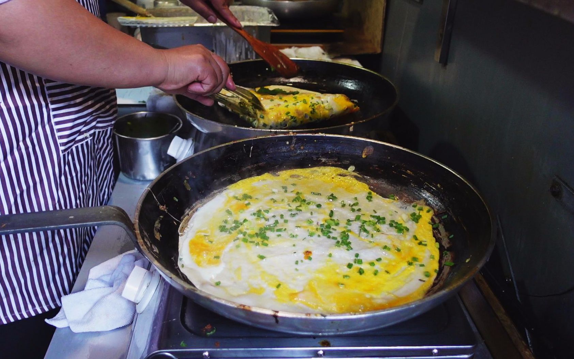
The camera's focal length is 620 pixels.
> Okay, and how long is the egg pancake at pixel (x=309, y=244) in inches?
About 11 inches
> Okay, and how long is the aluminum foil tray at pixel (x=199, y=21) in inches?
About 12 inches
> Say the depth of the white towel at pixel (x=101, y=298). I need it in inches.
About 26 inches
> Depth-wise, which is further back, the wooden spatula or the aluminum foil tray at pixel (x=199, y=21)?
The aluminum foil tray
